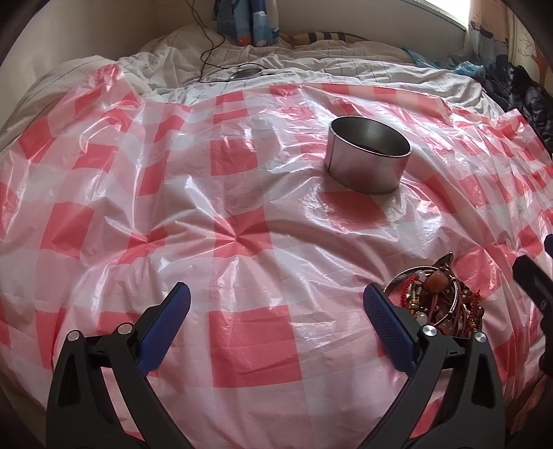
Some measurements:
What distance separates the red-checked plastic sheet at (242, 193) from the camera?
a) 34 centimetres
b) 52 centimetres
c) 79 centimetres
d) 22 centimetres
-> d)
Where along the depth axis is the surface at (122, 373), counting from the camera?
a) 20 centimetres
b) 7 centimetres
c) 4 centimetres
d) 12 centimetres
-> c)
What's the as-the-crow-flies distance from the red-checked plastic sheet at (242, 193) to the round metal tin at (368, 162)?
a) 13 centimetres
b) 6 centimetres
-> a)
Which lies at the greater depth: the surface at (113, 104) or the round metal tin at (368, 162)?
a) the surface at (113, 104)
b) the round metal tin at (368, 162)
-> a)
How far back from the lens is the surface at (366, 348)?
a) 5 centimetres
b) 7 centimetres
c) 11 centimetres
d) 18 centimetres
-> c)
So how far is the surface at (454, 232) from the surface at (227, 284)?
a) 23 centimetres
b) 14 centimetres
-> a)
Find the distance between the surface at (367, 326) and the camera.
a) 7 centimetres
b) 4 centimetres
c) 13 centimetres
d) 2 centimetres
-> c)
